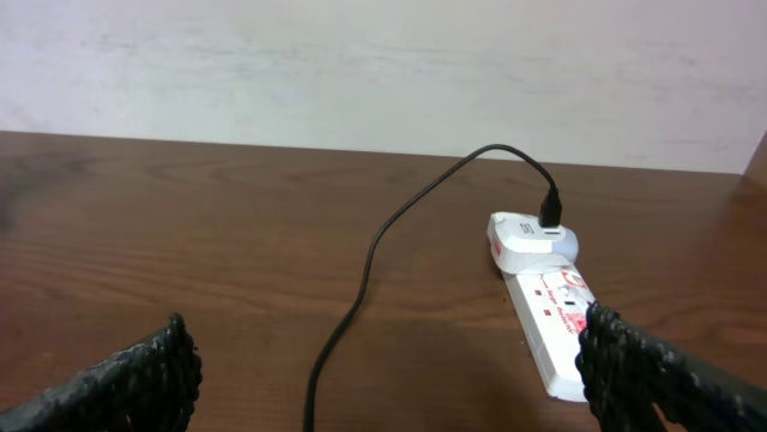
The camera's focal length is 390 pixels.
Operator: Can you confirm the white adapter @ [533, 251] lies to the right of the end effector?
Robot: yes
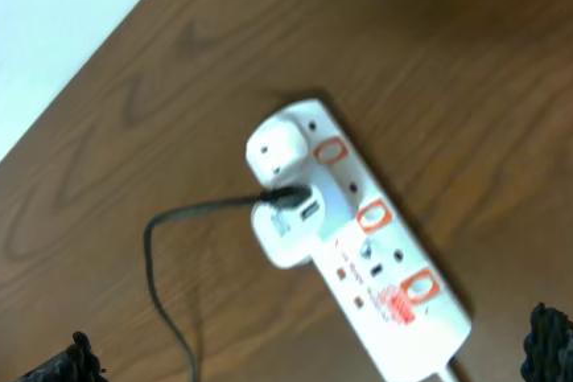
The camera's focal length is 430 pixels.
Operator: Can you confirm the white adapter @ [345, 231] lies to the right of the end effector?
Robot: yes
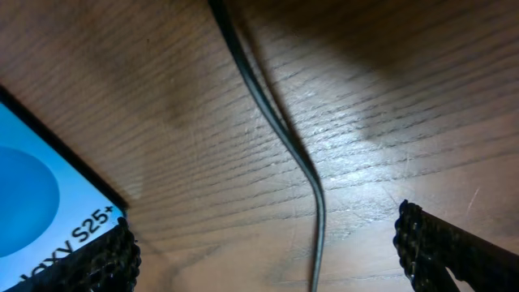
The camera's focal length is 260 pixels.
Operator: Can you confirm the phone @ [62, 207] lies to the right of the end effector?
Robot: no
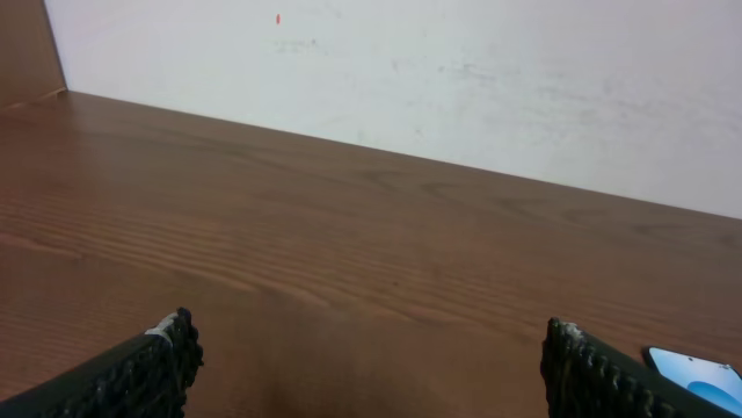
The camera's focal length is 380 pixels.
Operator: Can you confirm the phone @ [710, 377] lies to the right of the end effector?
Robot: yes
